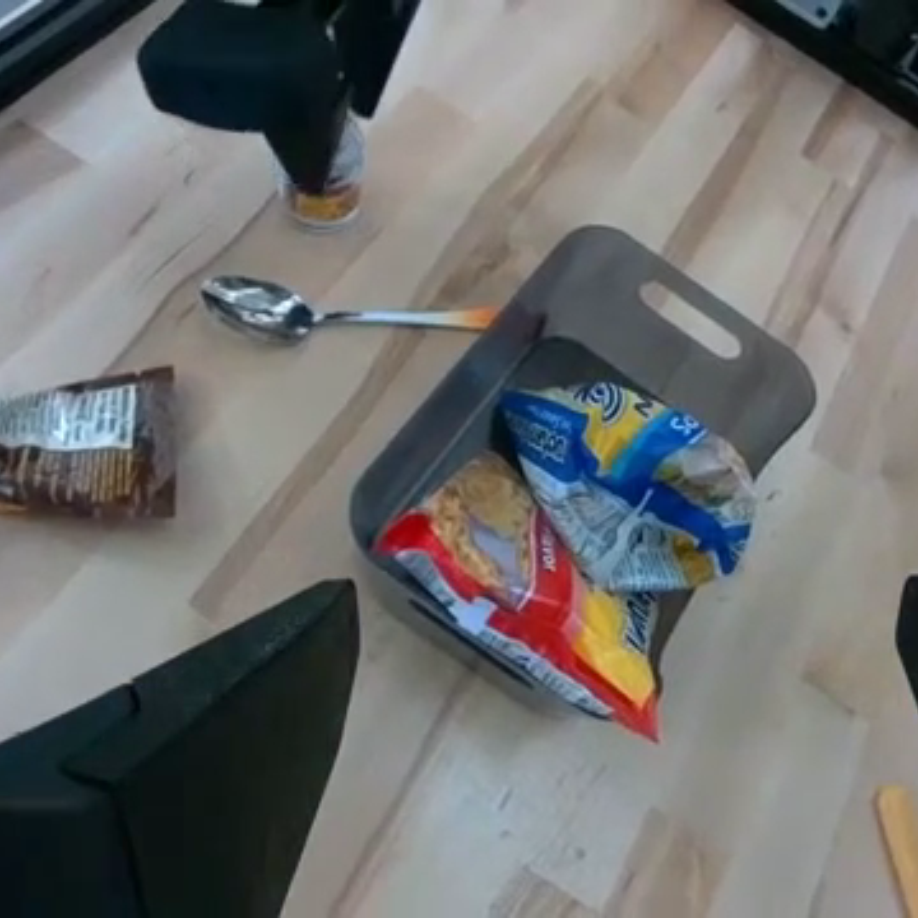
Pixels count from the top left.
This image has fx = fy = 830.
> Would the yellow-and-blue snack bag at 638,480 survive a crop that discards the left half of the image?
yes
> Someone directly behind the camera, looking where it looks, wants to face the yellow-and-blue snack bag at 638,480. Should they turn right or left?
right
